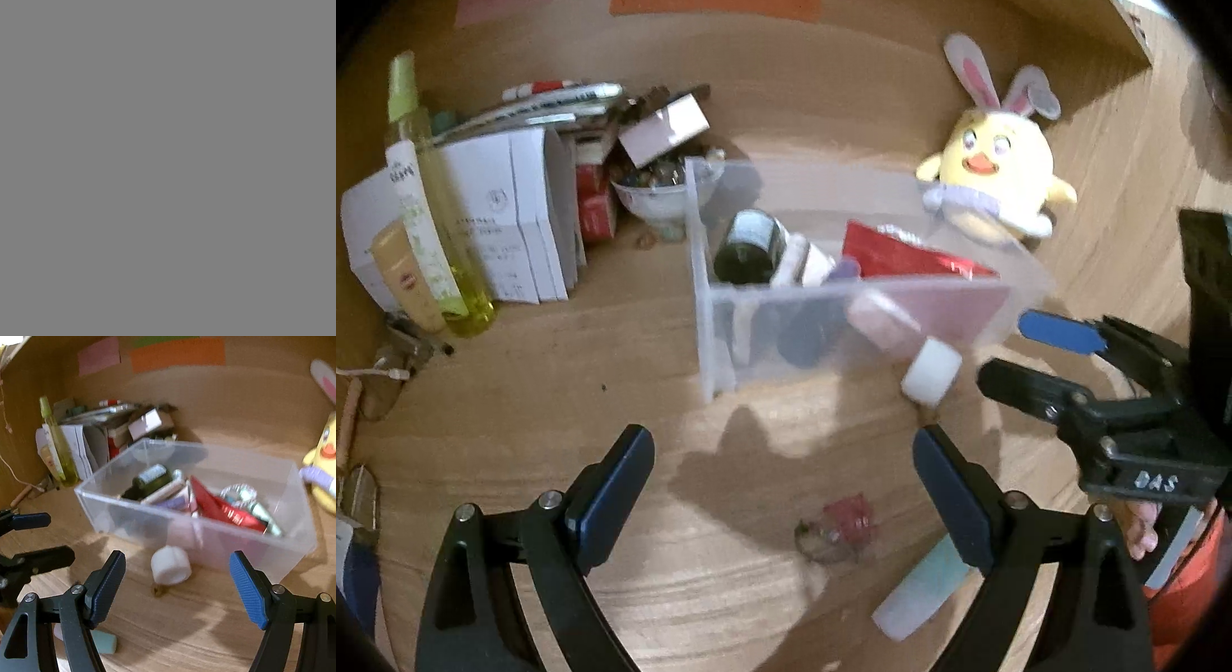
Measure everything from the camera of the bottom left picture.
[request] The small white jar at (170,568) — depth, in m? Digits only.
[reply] 0.153
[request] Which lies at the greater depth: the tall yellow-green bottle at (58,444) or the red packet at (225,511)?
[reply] tall yellow-green bottle
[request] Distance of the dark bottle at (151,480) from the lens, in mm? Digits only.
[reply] 262
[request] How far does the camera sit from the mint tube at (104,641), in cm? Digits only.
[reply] 12.0
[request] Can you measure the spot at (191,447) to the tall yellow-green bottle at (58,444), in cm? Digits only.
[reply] 28.0
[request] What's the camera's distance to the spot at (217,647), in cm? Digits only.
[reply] 11.6
